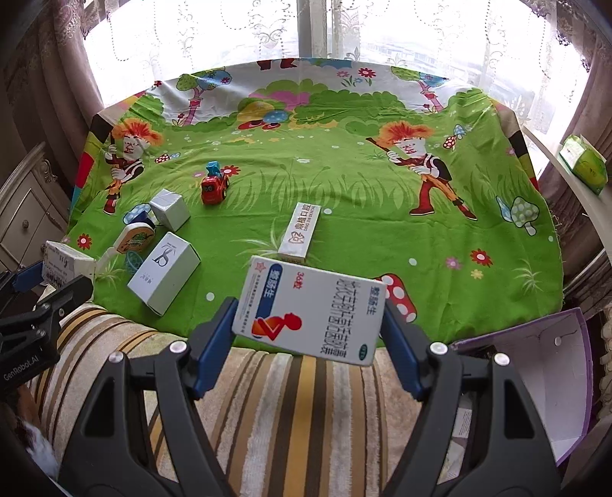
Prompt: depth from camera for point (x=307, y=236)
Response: 25.5 cm

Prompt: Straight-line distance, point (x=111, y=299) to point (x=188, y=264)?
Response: 13.2 cm

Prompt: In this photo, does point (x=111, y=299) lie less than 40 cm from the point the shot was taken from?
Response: Yes

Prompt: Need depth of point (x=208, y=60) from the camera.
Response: 48.0 cm

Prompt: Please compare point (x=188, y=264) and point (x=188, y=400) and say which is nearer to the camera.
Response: Point (x=188, y=400)

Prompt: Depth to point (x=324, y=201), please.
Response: 31.0 cm

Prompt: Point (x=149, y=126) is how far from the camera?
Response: 41.1 cm

